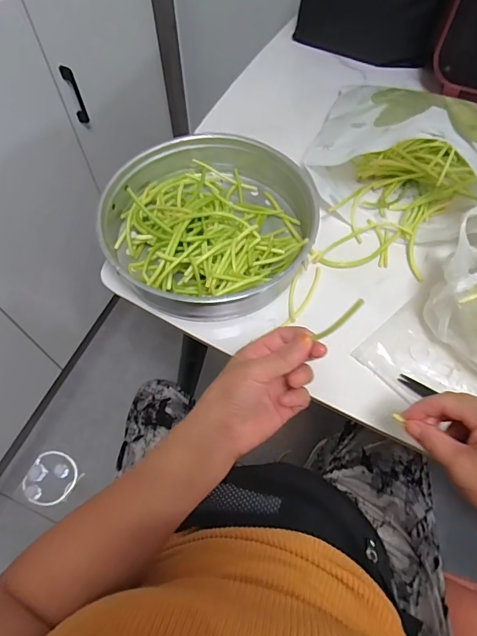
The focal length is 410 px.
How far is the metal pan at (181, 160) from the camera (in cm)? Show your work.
Opposite edges: (96, 223), (319, 223)
True size: about 28.4 cm
Size in the image = 319 - 96 = 223 px
Distance = focal length * true size / size in the image = 410 * 28.4 / 223 = 52.2 cm
